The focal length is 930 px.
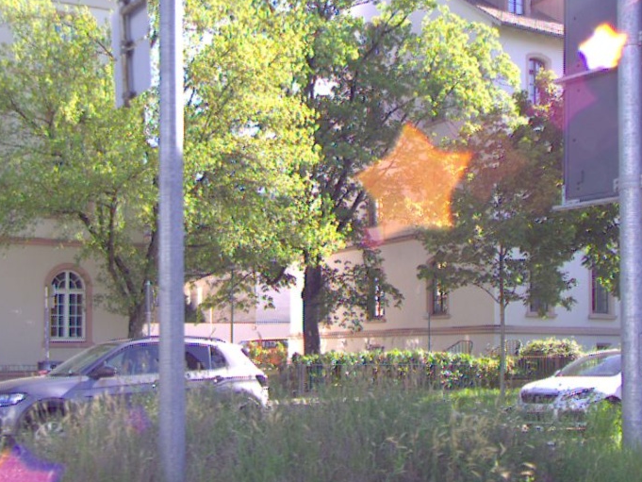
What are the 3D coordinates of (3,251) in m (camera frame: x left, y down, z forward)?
(9.40, 0.28, 26.93)

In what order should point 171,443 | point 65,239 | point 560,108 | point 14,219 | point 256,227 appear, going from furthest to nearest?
point 65,239 > point 256,227 > point 14,219 > point 560,108 > point 171,443

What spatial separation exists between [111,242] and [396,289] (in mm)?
14141

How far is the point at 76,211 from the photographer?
25.7 meters

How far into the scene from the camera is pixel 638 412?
11035 millimetres

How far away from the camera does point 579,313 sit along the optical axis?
129 ft

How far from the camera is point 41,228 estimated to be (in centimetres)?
2759

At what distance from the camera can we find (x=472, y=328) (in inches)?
1464

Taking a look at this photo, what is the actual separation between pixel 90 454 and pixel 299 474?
141cm

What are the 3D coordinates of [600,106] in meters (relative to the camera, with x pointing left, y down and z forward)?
(-2.93, -1.35, 10.24)

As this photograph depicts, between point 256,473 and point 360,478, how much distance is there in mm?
724

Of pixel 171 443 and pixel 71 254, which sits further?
pixel 71 254

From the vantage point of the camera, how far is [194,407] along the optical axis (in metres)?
7.39

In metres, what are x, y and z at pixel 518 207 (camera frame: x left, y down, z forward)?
(-4.75, -0.73, 23.09)

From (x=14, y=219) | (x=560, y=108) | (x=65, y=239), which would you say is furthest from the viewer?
(x=65, y=239)

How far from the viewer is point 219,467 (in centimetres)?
564

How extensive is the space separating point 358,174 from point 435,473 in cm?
3377

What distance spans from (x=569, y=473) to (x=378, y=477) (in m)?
1.62

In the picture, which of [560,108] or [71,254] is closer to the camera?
[560,108]

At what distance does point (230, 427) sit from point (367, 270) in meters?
30.0

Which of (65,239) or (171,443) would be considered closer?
(171,443)

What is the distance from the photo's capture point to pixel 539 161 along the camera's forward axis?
25.0m

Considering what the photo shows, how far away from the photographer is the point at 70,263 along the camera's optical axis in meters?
28.0
